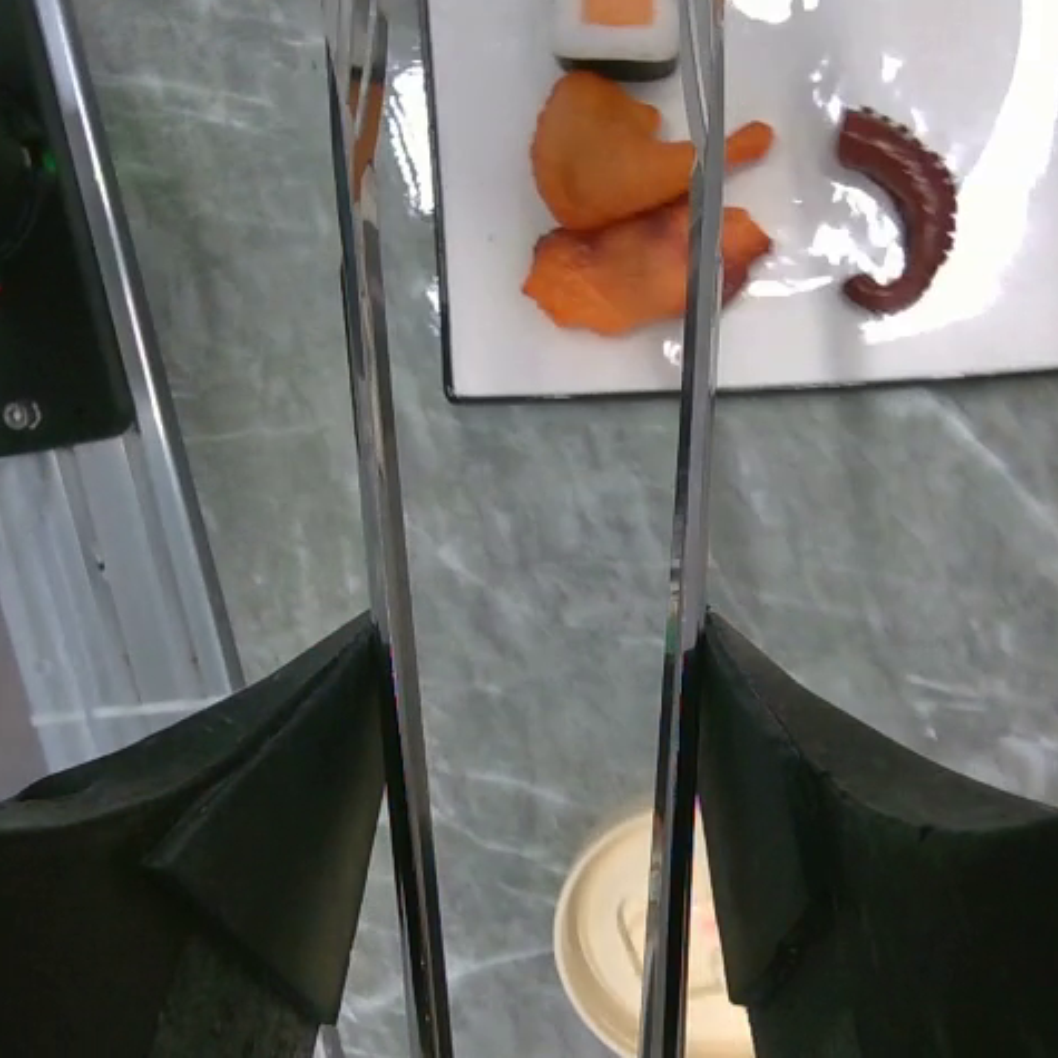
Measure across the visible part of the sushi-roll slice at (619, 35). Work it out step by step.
True size ≈ 3.6 cm
Edge pixels: (555, 35), (678, 35)
Apparent size = 678 − 555 = 123 px
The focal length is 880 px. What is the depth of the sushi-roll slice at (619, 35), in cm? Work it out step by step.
Distance = focal length × true size ÷ apparent size = 880 × 3.6 ÷ 123 = 25.8 cm
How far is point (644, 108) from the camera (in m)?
0.270
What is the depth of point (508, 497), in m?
0.319
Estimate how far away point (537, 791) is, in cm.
33.8
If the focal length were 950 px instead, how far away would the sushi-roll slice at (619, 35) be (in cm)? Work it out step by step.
Distance = focal length × true size ÷ apparent size = 950 × 3.6 ÷ 123 = 27.8 cm
